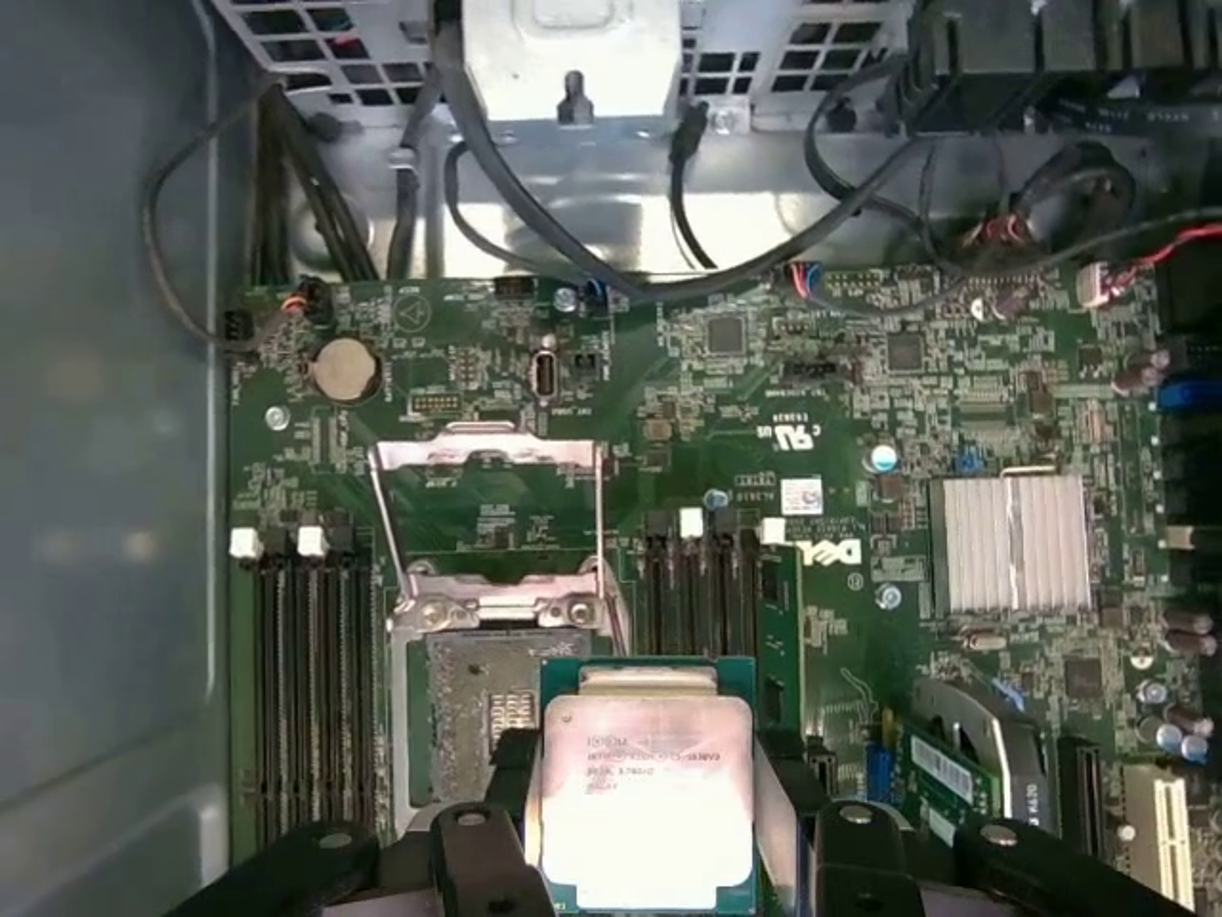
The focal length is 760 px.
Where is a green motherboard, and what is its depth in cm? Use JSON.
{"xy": [770, 421], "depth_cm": 24.4}
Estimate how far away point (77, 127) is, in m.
0.180
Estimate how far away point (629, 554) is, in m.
0.241
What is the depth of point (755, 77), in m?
0.247
